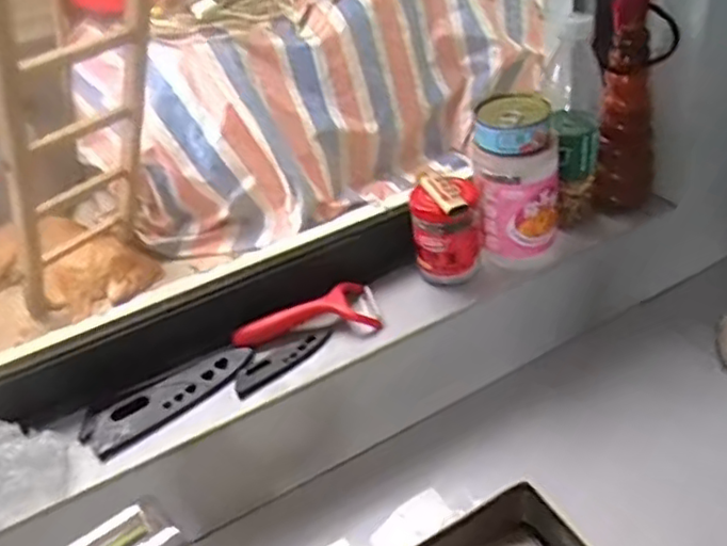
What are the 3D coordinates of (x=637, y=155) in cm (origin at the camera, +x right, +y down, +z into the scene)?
(30.4, -13.1, 76.1)

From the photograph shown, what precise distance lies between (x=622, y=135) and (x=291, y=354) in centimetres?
41.7

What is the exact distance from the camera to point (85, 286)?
2769 mm

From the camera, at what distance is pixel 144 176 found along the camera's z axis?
110.00 inches

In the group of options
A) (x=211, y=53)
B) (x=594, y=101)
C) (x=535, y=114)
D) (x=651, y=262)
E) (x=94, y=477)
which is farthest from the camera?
(x=211, y=53)

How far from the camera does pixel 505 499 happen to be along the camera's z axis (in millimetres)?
667

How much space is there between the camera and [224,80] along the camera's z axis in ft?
8.630

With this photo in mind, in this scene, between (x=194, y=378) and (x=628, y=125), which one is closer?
(x=194, y=378)

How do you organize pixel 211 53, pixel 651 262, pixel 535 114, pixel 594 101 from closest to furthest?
pixel 535 114
pixel 594 101
pixel 651 262
pixel 211 53

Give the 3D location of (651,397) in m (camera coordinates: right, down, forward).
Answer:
(0.313, 0.135, 0.742)

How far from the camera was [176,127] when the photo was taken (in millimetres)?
2676

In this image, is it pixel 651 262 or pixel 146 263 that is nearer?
pixel 651 262

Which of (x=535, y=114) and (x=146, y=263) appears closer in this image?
(x=535, y=114)

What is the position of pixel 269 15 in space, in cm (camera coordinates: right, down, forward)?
(-35.7, -98.2, 274.0)

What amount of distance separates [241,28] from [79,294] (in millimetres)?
1168

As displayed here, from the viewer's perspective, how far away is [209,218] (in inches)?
115.09

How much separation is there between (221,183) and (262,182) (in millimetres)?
162

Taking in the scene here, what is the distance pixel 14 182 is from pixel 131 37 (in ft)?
1.891

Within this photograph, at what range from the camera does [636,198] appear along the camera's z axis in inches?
31.04

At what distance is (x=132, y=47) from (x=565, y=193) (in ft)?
4.904

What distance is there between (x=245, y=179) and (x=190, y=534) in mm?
2283

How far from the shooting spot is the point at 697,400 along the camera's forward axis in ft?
2.400

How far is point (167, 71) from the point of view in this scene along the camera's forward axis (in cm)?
257.2
